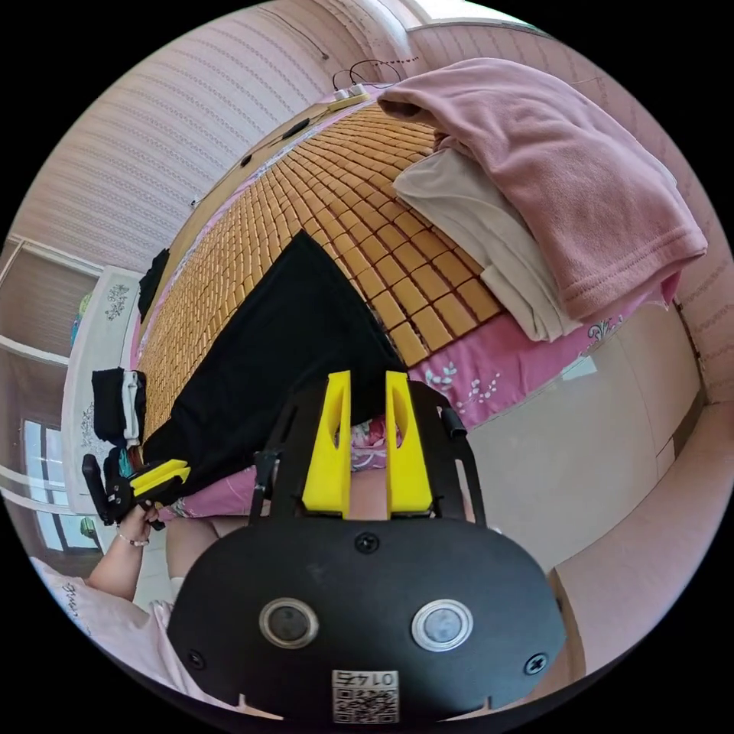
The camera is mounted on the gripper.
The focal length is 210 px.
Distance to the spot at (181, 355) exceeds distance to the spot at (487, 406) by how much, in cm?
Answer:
26.7 cm
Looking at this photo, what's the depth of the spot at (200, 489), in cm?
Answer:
31.3 cm
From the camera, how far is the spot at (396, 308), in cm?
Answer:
19.7 cm
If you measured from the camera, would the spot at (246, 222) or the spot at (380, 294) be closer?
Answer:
the spot at (380, 294)
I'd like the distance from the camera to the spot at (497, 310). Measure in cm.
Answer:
15.6 cm
